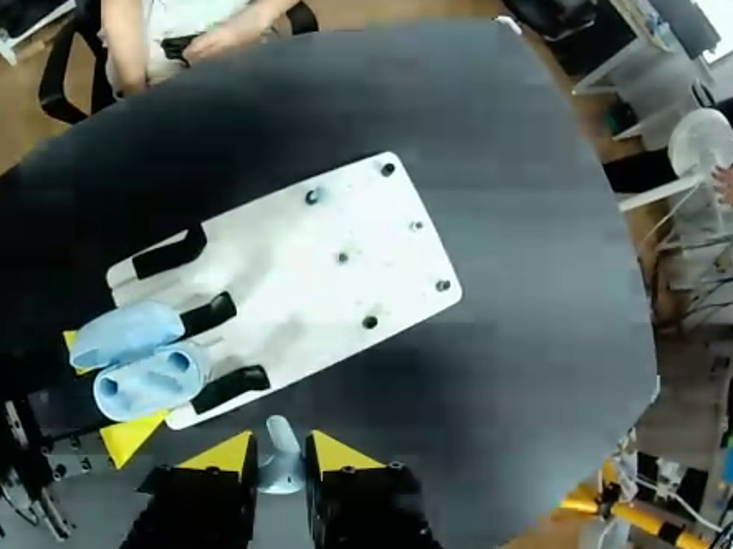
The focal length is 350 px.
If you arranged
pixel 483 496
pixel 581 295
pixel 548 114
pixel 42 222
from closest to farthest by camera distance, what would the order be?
1. pixel 42 222
2. pixel 483 496
3. pixel 581 295
4. pixel 548 114

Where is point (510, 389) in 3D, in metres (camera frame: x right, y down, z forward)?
(0.163, 0.119, 0.348)

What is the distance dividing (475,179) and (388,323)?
192 millimetres

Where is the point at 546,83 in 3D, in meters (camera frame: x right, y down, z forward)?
(0.308, -0.310, 0.453)

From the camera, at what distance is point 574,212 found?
41.5cm

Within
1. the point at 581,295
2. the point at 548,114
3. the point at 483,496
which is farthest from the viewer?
the point at 548,114

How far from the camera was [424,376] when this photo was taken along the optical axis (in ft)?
1.054

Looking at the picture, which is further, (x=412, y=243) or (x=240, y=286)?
(x=412, y=243)

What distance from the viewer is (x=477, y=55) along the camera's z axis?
415 millimetres

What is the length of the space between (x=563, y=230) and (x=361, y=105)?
28.8 cm

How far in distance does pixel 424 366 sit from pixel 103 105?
85.2 centimetres

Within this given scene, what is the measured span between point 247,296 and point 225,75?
24.6 centimetres

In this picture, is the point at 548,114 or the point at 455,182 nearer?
the point at 455,182

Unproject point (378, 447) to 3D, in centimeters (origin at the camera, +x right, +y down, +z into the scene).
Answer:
(1.6, 16.0, 30.0)

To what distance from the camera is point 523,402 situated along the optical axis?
0.351m

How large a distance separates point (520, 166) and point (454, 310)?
0.210 metres

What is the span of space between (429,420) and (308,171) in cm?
26.5

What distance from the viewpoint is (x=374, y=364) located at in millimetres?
309

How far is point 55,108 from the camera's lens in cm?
42.2

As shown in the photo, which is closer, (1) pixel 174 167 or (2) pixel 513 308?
(1) pixel 174 167

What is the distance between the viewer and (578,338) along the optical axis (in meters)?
0.387

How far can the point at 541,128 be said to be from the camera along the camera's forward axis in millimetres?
424

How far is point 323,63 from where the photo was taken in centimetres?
34.5
